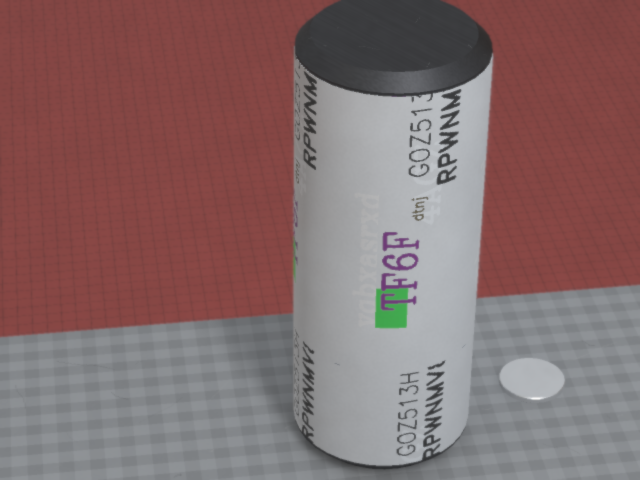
> Tell me the distance between the can at (387, 226) and the coin at (531, 380).
[A] 21 centimetres
[B] 11 centimetres
B
> Say how far the surface at (594, 170) is from the surface at (423, 309).
[A] 142 centimetres
[B] 216 centimetres
[C] 329 centimetres
A
> From this vantage point, how far off is the can at (387, 226)?
[A] 18 centimetres
[B] 82 centimetres
[C] 30 centimetres
[D] 50 centimetres
D
> Is the distance from the camera to the surface at (120, 1) greater than the distance to the coin at (531, 380)?
[A] Yes
[B] No
A
> Depth to the surface at (423, 309), please.
[A] 82 centimetres
[B] 52 centimetres
B
> Let me know the depth of the surface at (561, 388).
[A] 58 centimetres
[B] 13 centimetres
[C] 28 centimetres
A
